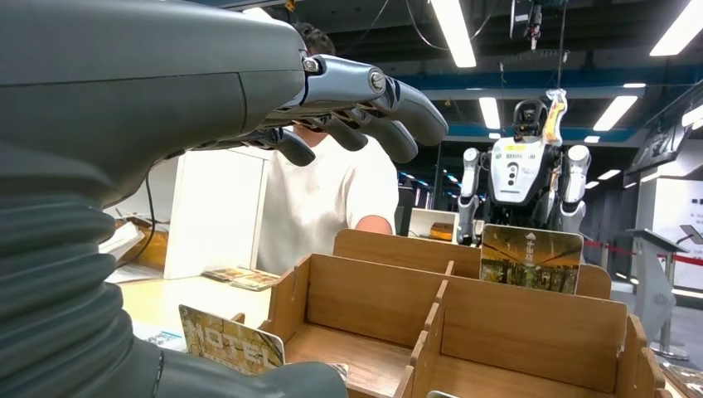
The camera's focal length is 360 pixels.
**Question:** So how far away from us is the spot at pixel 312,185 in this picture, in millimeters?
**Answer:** I'd say 866 mm.

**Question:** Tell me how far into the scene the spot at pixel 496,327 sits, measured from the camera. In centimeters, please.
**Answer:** It's 21.1 cm away.

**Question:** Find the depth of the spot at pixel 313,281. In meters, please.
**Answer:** It's roughly 0.253 m from the lens.

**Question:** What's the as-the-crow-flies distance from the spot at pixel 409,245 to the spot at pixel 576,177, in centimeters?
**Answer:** About 190.8 cm apart.

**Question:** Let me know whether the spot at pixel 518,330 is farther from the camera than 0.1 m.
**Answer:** Yes

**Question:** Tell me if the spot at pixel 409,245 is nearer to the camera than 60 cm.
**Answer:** Yes

